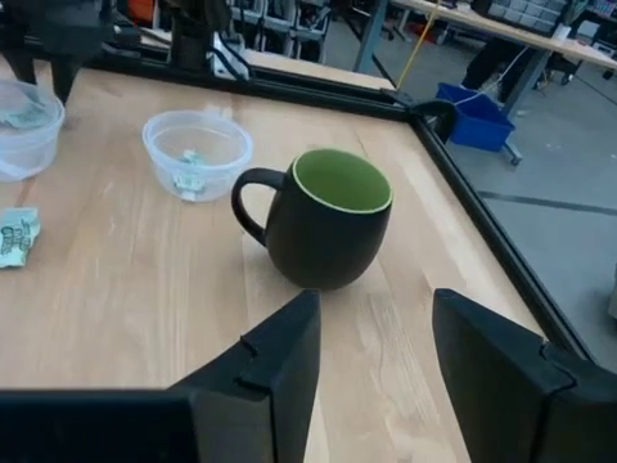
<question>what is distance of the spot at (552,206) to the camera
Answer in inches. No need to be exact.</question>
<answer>93 inches</answer>
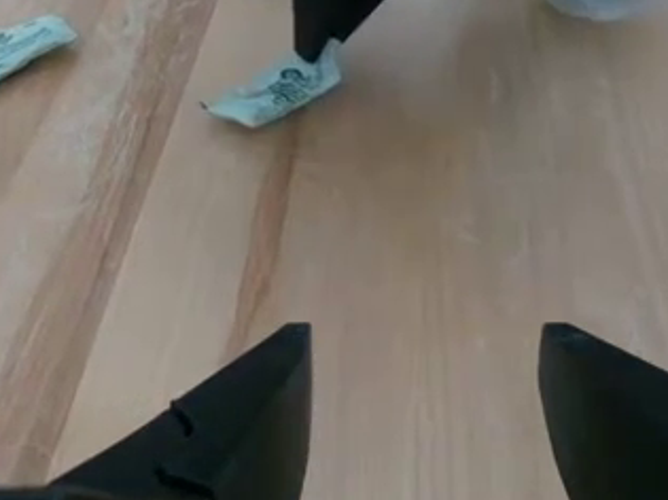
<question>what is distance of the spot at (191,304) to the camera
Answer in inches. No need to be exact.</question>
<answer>8 inches</answer>
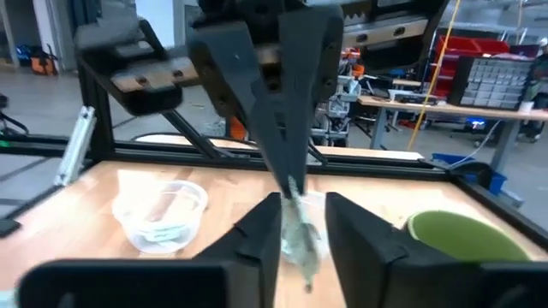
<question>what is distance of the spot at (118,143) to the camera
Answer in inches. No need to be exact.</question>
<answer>23 inches</answer>
